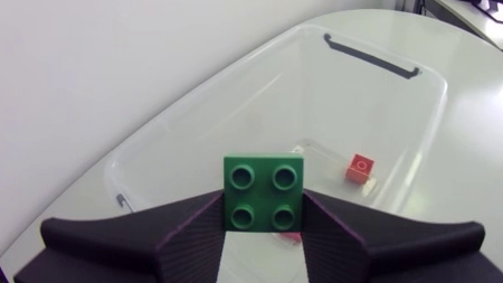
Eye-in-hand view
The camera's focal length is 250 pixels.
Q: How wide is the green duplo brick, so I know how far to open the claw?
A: about 3 cm
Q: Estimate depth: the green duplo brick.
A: about 10 cm
